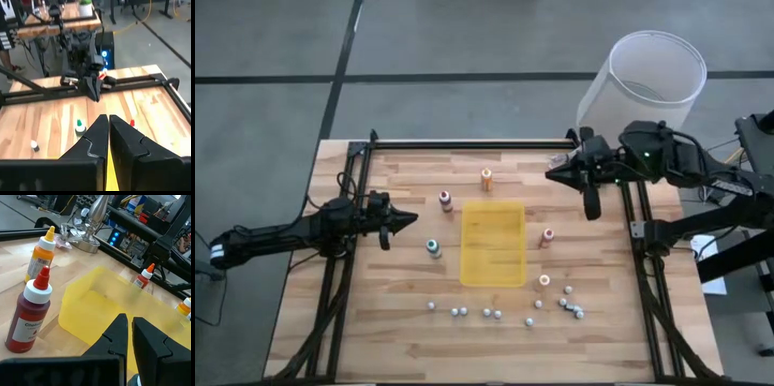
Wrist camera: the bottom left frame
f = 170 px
Between the dark red bottle at (27,320) and the point at (128,311), the greater distance from the camera belongs to the point at (128,311).
Seen from the camera, the point at (97,275) lies at a depth of 0.44 m.
The actual distance between the point at (142,286) and the dark red bottle at (27,320) is close to 0.35 m.
The distance of the point at (104,327) from the point at (12,272) is about 0.23 m.
Of the point at (126,281) and the point at (68,337), the shallower in depth is the point at (68,337).
Between the point at (104,327) and the point at (12,272), the object deeper in the scene is the point at (12,272).
